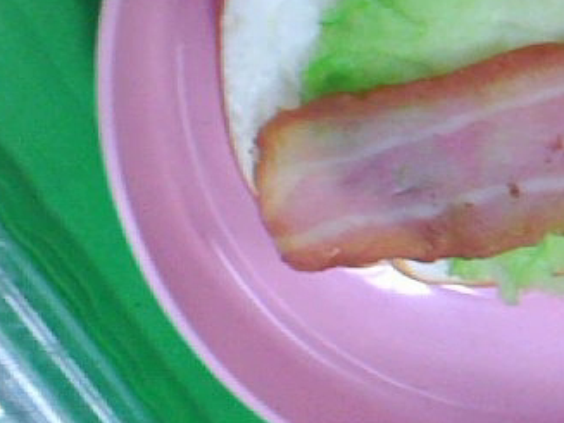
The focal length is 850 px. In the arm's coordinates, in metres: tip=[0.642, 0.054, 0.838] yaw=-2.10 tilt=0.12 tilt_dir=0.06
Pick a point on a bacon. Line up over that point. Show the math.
Bacon: pixel (557, 142)
Spot straight below the gripper: (294, 147)
Offset right in the picture ≈ 0.058 m
Offset up in the picture ≈ 0.005 m
Picture right, in the arm's axes = (cos(yaw), sin(yaw)) = (cos(-2.10), sin(-2.10)) = (-0.505, -0.863)
Picture up, in the arm's axes = (-sin(yaw), cos(yaw)) = (0.863, -0.505)
Move = offset right × picture right + offset up × picture up = 0.058 × (-0.505, -0.863) + 0.005 × (0.863, -0.505) = (-0.025, -0.053) m
Goal = tip + move = (0.642, 0.054) + (-0.025, -0.053) = (0.617, 0.001) m
Distance to move = √((-0.025)² + (-0.053)²) = 0.059 m
Lined up already (within 0.02 m)? 0.059 ≥ 0.02, so no
